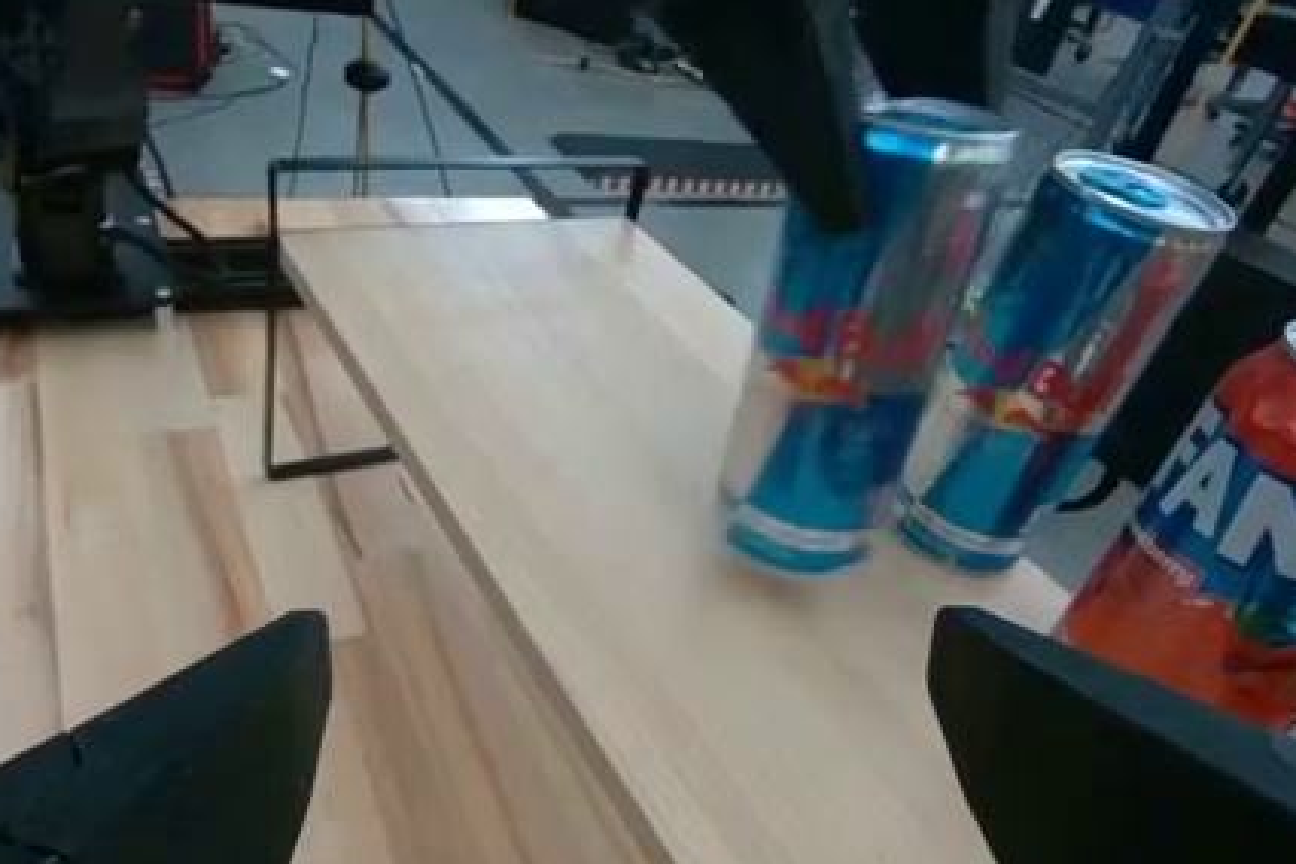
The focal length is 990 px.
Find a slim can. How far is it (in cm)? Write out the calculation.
Location: (865, 296)
Endpoints: (767, 299), (936, 360)
Apparent size = √((936 − 767)² + (360 − 299)²) = 180 px
True size ≈ 4.8 cm
Distance from the camera = focal length × true size ÷ apparent size = 990 × 4.8 ÷ 180 = 26.4 cm
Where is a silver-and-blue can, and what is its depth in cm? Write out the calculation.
Location: (1075, 305)
Endpoints: (920, 549), (1157, 170)
Apparent size = √((1157 − 920)² + (549 − 170)²) = 447 px
True size ≈ 14.0 cm
Distance from the camera = focal length × true size ÷ apparent size = 990 × 14.0 ÷ 447 = 31.0 cm
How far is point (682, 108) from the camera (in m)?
3.954
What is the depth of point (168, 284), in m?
0.647
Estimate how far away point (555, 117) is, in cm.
358.3
